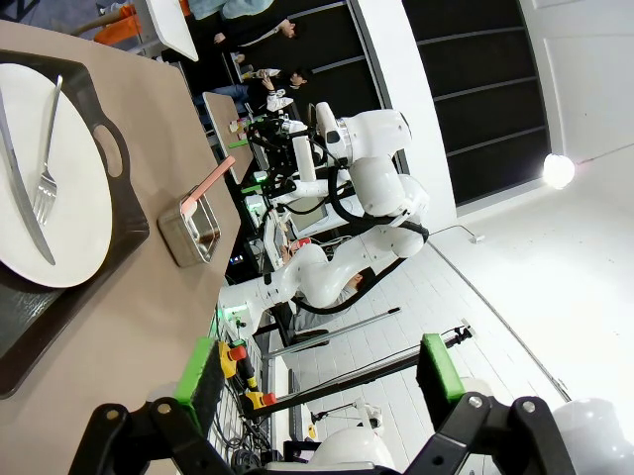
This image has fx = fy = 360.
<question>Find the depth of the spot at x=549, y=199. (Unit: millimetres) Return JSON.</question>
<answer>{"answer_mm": 4770}</answer>
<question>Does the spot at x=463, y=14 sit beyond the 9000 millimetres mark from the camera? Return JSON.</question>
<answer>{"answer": false}</answer>
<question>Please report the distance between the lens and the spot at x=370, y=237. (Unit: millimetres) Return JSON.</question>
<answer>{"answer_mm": 1085}</answer>
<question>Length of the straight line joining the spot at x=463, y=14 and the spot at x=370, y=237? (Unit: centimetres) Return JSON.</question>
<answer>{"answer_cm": 515.8}</answer>
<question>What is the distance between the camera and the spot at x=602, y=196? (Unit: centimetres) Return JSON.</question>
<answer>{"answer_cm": 415.4}</answer>
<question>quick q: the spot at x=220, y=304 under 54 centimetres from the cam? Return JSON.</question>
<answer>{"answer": false}</answer>
